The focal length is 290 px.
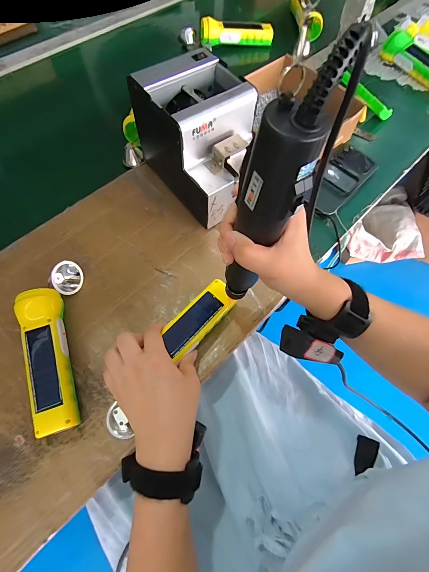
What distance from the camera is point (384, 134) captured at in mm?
585

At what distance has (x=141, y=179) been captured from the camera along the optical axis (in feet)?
1.611

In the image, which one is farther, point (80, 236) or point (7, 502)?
point (80, 236)

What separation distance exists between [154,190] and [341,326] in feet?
1.170

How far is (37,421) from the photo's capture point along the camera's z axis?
0.311m

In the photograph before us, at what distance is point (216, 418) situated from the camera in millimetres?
396

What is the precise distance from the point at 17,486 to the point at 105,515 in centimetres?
11.7

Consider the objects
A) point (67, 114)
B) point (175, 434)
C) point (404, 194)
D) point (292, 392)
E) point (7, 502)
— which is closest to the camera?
point (175, 434)

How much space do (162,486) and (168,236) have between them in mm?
319

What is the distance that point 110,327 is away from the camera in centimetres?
38.1

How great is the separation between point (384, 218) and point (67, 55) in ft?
4.042

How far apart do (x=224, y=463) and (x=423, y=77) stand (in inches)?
32.57

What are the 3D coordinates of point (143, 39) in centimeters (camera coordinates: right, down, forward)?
(-22.2, -77.0, 91.5)

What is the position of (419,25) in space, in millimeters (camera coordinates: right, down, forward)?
(453, -577, 648)

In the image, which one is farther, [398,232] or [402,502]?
[398,232]

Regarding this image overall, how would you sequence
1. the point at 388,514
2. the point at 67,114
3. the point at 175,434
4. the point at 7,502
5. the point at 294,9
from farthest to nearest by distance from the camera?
the point at 67,114
the point at 294,9
the point at 7,502
the point at 175,434
the point at 388,514

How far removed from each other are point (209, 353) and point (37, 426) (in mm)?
202

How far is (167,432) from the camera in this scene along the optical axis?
0.268 metres

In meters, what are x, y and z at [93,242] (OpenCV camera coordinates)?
(-0.180, -0.065, 0.437)

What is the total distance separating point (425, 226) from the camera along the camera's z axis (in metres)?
1.106

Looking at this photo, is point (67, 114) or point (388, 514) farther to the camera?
point (67, 114)

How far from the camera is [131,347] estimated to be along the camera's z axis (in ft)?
1.019

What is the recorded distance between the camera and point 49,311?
1.162 feet
